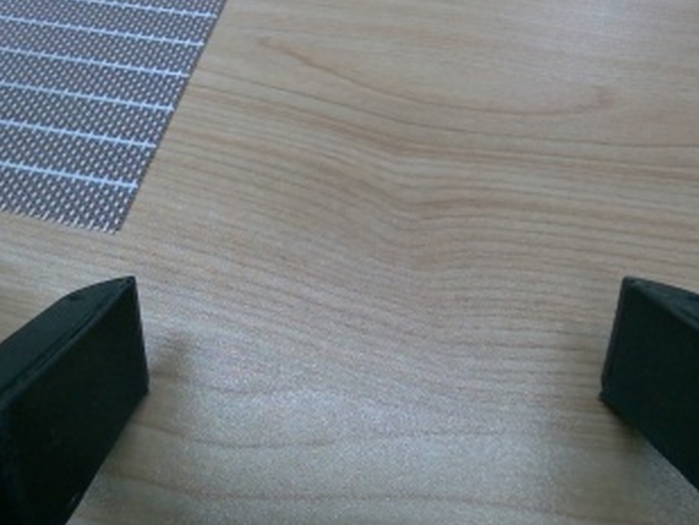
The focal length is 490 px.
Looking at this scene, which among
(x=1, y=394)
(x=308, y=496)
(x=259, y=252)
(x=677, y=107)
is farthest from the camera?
(x=677, y=107)

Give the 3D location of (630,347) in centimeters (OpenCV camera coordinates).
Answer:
(4.5, 1.4, 8.0)

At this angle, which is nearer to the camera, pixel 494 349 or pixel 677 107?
pixel 494 349

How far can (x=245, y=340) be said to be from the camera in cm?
10.1

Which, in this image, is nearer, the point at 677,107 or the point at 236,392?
the point at 236,392

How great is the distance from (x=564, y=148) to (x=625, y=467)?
7.5 centimetres

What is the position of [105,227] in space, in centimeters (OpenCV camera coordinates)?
(-5.7, -0.8, 11.2)

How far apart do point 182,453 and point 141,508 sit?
0.01 meters

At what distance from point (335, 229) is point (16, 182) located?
0.08 metres

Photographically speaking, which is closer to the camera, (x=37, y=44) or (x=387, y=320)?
(x=387, y=320)

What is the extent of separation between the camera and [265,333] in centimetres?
10.2

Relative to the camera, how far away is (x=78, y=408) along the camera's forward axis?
2.54 inches

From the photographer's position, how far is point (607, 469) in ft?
0.30

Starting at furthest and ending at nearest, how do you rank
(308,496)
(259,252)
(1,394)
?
1. (259,252)
2. (308,496)
3. (1,394)

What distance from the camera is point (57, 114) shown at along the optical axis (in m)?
0.13

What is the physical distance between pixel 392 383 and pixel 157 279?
2.18 inches

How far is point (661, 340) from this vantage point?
0.07 meters

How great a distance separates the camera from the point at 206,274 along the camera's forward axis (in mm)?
108

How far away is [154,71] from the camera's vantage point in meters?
0.13

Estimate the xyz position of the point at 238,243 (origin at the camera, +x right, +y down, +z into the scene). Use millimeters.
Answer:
(-25, -4, 111)

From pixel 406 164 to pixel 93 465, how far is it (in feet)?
0.30

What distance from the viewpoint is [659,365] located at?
0.07 m

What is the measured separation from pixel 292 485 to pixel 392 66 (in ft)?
0.36
